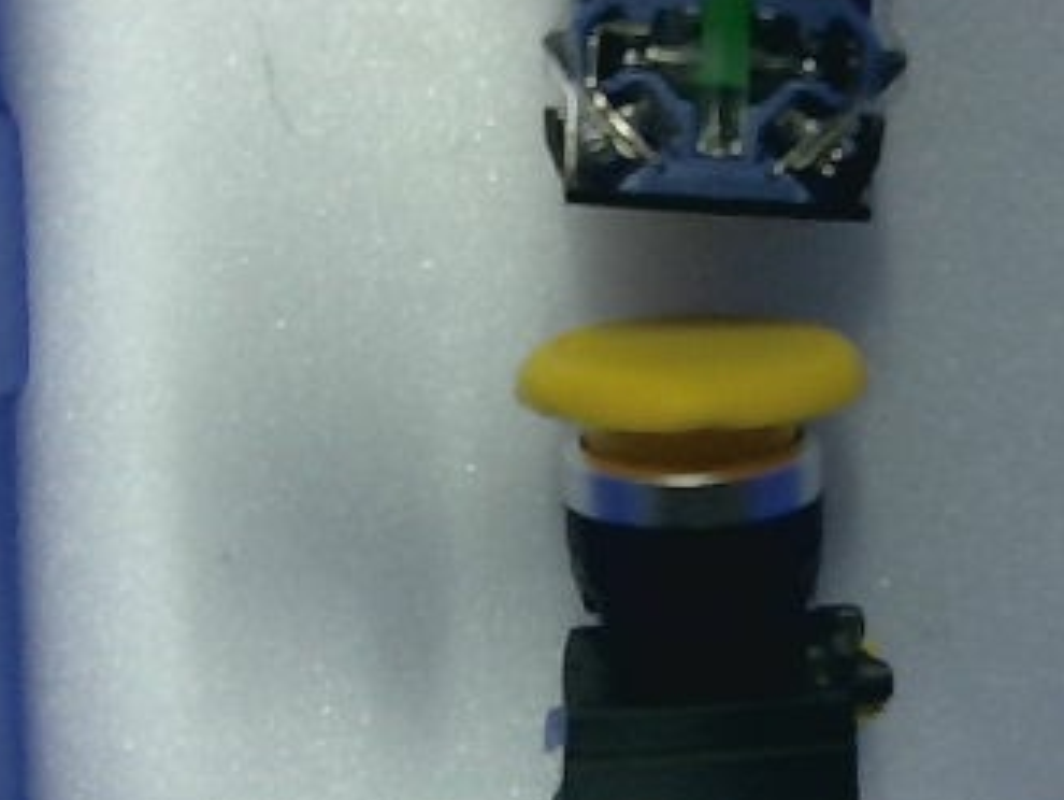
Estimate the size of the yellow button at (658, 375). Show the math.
Real size ≈ 4.1 cm
Edges: (520, 375), (865, 375)
Size in the image = 865 - 520 = 345 px
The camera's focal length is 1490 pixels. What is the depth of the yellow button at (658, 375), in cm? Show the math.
Depth = focal length · real size / size in the image = 1490 · 4.1 / 345 = 17.7 cm
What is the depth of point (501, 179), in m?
0.196
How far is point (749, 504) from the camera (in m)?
0.168
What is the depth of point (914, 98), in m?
0.197
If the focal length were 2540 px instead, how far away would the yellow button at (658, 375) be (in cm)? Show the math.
Depth = focal length · real size / size in the image = 2540 · 4.1 / 345 = 30.2 cm
